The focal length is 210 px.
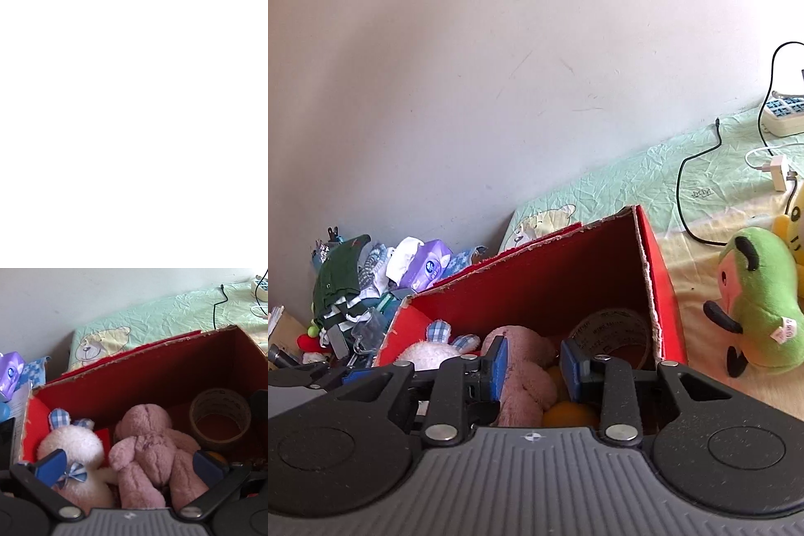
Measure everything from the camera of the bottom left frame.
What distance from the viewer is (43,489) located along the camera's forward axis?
7.1cm

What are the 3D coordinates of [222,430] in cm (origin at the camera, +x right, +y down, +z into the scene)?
(12.6, 4.0, 27.5)

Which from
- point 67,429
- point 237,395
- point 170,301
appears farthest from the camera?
point 170,301

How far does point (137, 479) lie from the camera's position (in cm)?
18.6

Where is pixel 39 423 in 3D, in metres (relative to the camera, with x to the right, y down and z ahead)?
(-0.123, 0.027, 0.250)

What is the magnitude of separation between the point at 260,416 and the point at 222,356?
0.179 meters

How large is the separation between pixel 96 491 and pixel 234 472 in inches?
6.17

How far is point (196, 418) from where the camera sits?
0.282 m

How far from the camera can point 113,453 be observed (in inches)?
8.06

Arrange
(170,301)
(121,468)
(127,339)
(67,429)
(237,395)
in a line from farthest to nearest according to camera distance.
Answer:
1. (170,301)
2. (127,339)
3. (237,395)
4. (67,429)
5. (121,468)

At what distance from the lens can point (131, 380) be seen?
0.268 meters

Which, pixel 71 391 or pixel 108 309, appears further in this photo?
pixel 108 309

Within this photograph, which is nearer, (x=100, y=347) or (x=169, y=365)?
(x=169, y=365)

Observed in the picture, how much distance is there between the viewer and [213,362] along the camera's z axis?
0.866 ft

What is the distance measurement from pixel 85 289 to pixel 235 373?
46.8cm

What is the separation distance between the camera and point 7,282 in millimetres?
434

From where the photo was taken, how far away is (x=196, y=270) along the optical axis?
51.2 cm

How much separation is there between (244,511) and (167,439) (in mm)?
163

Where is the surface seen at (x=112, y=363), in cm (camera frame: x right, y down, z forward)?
(-2.5, -4.6, 24.3)

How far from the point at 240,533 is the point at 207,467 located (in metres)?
0.068

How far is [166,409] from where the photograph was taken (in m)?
0.315

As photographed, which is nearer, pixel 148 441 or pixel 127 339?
pixel 148 441

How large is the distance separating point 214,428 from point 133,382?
13.3cm
